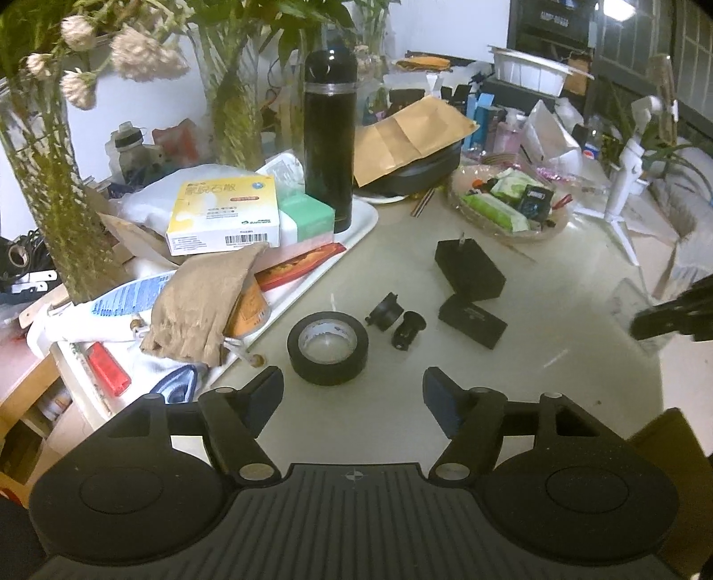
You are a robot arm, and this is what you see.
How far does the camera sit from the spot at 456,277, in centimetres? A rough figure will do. Roughly 36 centimetres
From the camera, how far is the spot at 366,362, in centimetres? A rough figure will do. Roughly 30 centimetres
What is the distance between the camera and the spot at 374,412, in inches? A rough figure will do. Roughly 10 inches
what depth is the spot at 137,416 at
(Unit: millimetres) Roughly 76 millimetres
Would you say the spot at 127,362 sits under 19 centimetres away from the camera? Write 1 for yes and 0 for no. 0
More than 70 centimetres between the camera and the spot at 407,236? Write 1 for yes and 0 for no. 0
